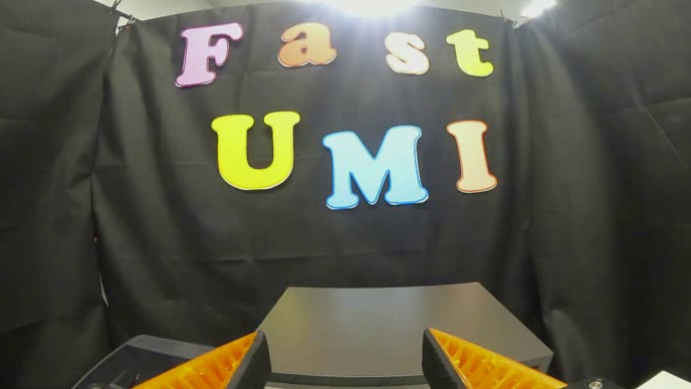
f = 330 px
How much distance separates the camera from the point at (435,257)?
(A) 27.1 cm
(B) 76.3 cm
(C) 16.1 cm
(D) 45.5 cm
B
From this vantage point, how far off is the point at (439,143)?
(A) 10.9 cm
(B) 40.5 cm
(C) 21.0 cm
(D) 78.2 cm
D
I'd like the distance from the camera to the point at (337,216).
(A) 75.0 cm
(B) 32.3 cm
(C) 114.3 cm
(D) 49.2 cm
A
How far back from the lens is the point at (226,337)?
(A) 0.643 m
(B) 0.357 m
A
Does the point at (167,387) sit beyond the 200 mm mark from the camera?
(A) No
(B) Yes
A
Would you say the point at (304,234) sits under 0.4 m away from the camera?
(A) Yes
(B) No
B
